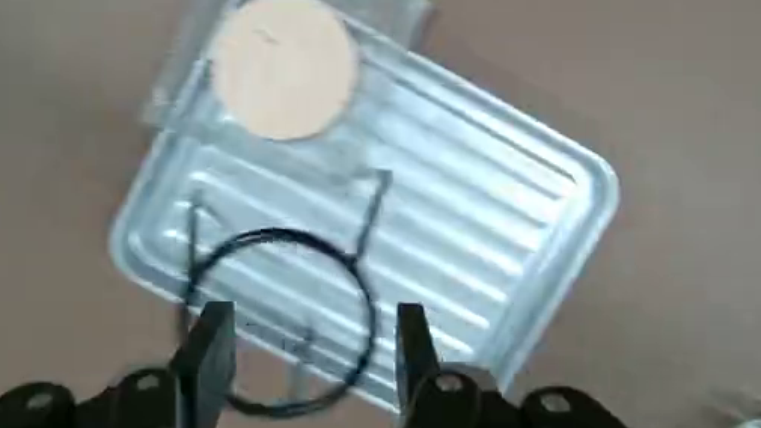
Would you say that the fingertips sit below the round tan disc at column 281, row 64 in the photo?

yes

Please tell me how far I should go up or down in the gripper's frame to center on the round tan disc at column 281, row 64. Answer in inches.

2.8 in up

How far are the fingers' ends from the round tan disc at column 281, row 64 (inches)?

8.1 in

